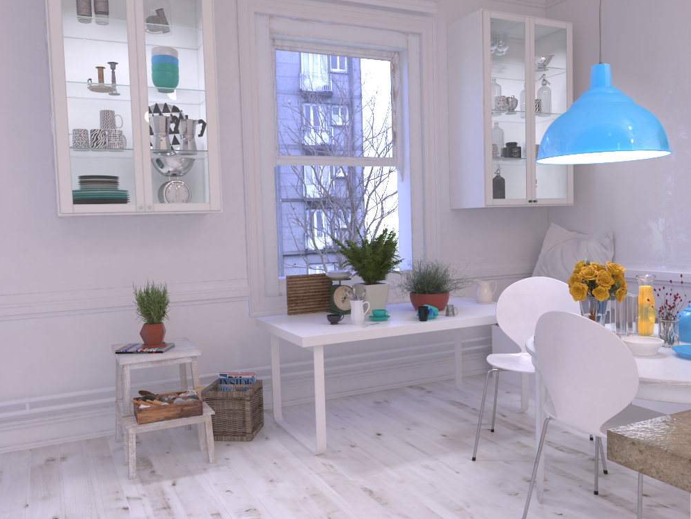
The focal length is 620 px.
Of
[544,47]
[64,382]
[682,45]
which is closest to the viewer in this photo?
[64,382]

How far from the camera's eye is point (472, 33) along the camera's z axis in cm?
419

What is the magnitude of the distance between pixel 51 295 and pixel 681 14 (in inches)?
161

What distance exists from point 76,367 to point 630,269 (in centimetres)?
360

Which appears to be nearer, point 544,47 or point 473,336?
point 544,47

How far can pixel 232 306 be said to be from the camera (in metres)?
3.83

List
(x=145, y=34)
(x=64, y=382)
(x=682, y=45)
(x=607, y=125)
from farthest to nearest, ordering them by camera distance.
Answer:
1. (x=682, y=45)
2. (x=64, y=382)
3. (x=145, y=34)
4. (x=607, y=125)

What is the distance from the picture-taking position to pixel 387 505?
2522 mm

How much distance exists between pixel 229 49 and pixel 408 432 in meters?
2.49

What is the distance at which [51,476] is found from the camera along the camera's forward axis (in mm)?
2916

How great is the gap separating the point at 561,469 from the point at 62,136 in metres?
2.85

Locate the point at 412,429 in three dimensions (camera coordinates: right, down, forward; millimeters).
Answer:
(376, 945, 3432)

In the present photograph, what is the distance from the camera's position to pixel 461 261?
4.59m

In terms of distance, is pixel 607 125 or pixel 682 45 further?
pixel 682 45

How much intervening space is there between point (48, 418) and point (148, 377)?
56 centimetres

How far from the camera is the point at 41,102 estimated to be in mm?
3326

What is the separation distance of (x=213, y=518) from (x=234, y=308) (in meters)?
1.58

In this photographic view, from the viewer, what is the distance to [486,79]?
4.13 m

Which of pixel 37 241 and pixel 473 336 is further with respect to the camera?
pixel 473 336

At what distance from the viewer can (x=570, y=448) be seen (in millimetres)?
3079

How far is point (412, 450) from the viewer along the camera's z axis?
3.12m

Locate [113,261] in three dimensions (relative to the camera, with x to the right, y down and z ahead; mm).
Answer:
(-1323, 12, 3519)

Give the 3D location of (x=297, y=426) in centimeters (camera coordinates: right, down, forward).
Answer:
(-28, 96, 354)
